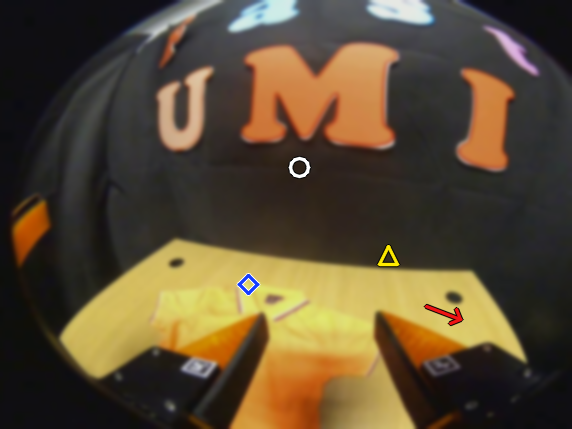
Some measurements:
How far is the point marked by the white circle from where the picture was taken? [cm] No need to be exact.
48 cm
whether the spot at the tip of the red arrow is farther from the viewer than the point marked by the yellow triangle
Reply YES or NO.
NO
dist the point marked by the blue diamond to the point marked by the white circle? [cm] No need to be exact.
34 cm
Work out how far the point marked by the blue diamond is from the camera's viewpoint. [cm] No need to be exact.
47 cm
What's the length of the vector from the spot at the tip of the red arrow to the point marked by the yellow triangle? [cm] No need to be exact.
29 cm
